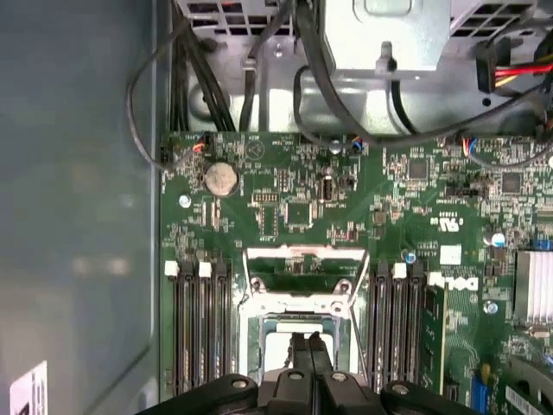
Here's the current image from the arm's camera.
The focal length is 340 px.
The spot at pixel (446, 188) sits 21.3 cm from the camera.
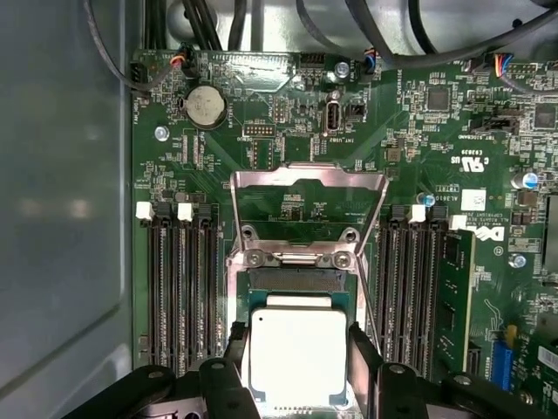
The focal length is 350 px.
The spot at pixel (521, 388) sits 17.3 cm from the camera.
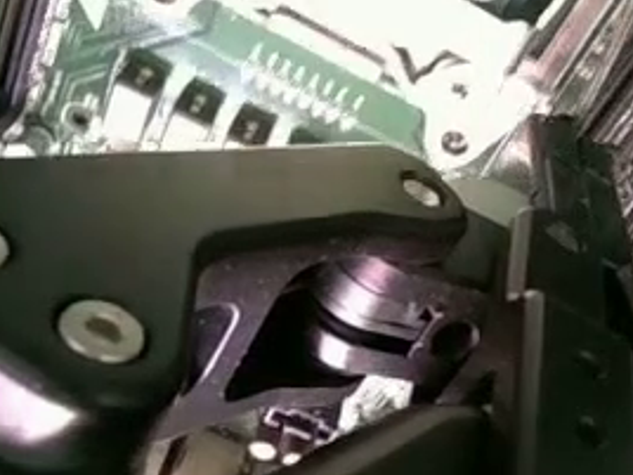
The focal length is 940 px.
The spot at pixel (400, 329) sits 11.9 cm from the camera.
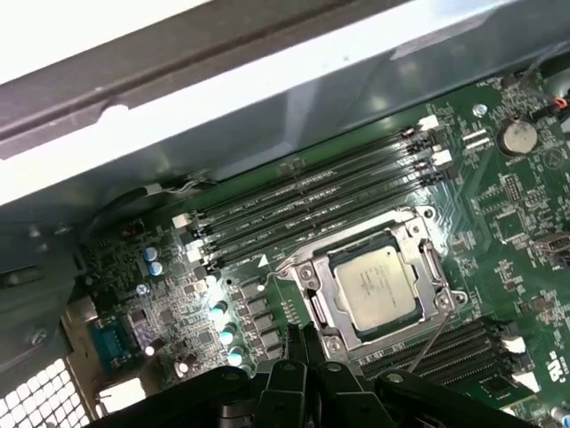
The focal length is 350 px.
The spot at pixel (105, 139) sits 6.1 cm from the camera.
